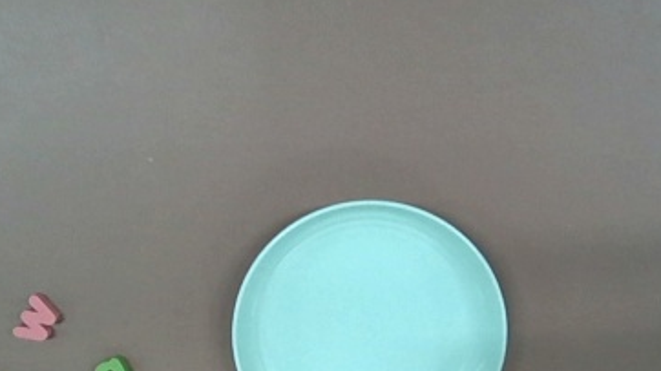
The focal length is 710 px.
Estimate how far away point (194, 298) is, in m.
0.53
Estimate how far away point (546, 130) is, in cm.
51.2
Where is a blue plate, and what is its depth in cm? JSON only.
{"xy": [369, 313], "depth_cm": 53.1}
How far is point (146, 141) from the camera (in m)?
0.51
